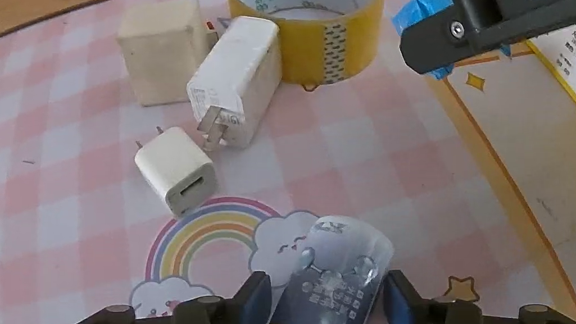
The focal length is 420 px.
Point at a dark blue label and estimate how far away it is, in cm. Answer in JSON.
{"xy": [322, 309], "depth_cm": 12.8}
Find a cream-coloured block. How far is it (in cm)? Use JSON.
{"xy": [159, 49], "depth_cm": 18.9}
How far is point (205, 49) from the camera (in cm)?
20.2
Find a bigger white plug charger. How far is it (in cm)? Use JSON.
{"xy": [235, 80], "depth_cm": 17.8}
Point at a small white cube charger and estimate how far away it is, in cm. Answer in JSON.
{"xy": [176, 178], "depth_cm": 17.0}
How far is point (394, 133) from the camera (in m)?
0.22
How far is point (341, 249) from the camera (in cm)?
13.7
